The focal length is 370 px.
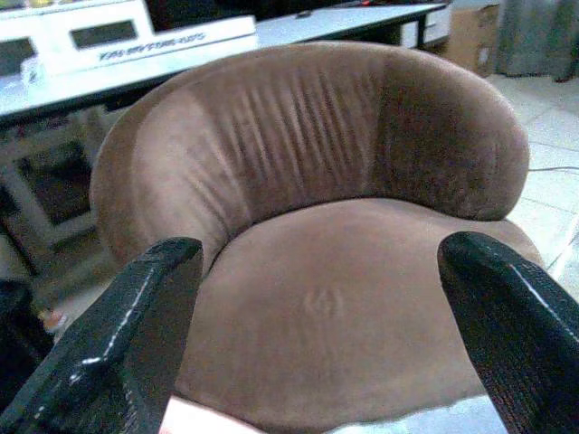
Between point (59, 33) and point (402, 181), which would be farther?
point (59, 33)

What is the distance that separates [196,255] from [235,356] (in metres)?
0.526

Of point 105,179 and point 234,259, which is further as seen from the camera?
point 234,259

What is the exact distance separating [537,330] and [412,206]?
84.9cm

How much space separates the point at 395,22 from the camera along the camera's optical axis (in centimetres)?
119.8

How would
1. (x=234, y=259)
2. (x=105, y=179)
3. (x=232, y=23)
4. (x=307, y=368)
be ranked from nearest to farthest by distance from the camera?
1. (x=307, y=368)
2. (x=105, y=179)
3. (x=234, y=259)
4. (x=232, y=23)

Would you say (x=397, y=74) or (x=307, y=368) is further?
(x=397, y=74)

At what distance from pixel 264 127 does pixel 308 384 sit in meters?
0.554

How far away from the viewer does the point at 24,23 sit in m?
1.225

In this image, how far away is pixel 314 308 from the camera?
1.989 ft

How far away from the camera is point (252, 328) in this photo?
60.3cm

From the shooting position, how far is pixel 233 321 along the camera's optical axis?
62.2 cm

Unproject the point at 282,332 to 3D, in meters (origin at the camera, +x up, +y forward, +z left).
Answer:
(-0.184, 0.585, 0.014)

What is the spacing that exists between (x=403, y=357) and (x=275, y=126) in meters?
0.559

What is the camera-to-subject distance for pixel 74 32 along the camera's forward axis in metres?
1.306

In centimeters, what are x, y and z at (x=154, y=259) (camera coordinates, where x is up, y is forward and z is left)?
(-1.0, 8.2, 3.1)

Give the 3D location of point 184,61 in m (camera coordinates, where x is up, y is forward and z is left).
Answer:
(0.421, 0.998, 0.291)

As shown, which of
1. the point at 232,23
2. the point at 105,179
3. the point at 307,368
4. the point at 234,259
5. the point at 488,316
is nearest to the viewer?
the point at 488,316

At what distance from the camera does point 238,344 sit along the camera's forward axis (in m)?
0.588

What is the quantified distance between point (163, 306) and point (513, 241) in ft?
2.650

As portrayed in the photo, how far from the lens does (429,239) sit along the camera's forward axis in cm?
73.6

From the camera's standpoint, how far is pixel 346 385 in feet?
1.714
